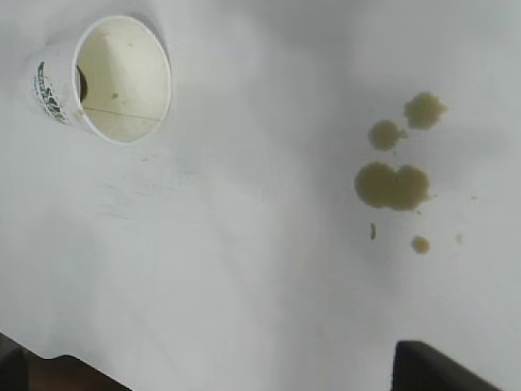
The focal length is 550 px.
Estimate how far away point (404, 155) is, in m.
0.311
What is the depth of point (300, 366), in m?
0.370
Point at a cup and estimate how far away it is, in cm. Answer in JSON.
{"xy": [112, 58], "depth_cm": 42.0}
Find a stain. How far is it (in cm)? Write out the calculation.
Location: (382, 187)
Opposite edges: (354, 181), (427, 191)
Apparent size = √((427 - 354)² + (191 - 181)²) = 74 px
Actual size ≈ 4.1 cm
Distance from the camera = focal length · actual size / apparent size = 550 · 4.1 / 74 = 30.5 cm
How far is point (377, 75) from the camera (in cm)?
31.3
